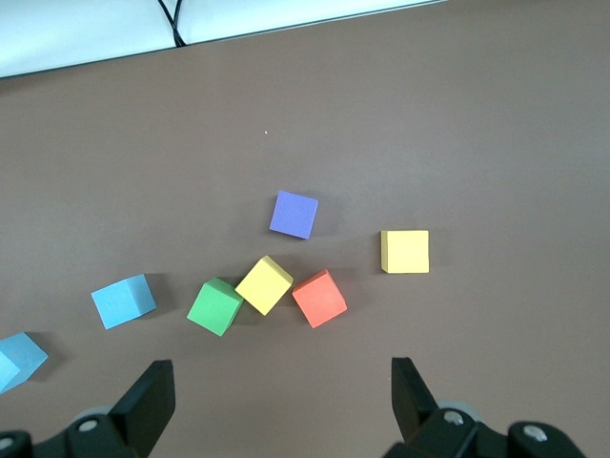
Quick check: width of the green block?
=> 6.5 cm
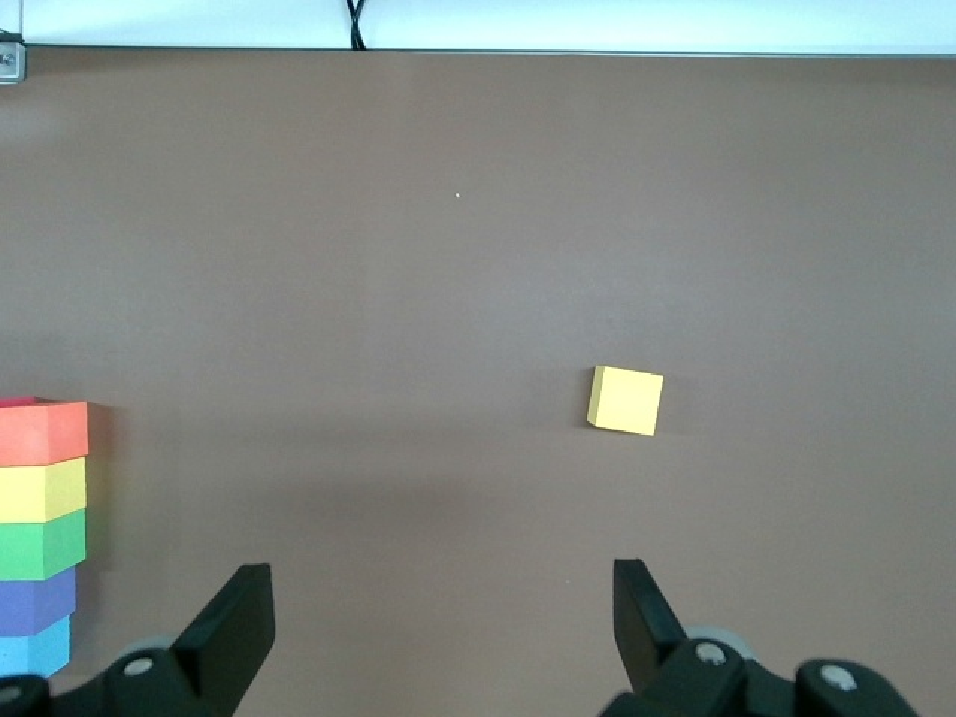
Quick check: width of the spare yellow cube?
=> 6.9 cm
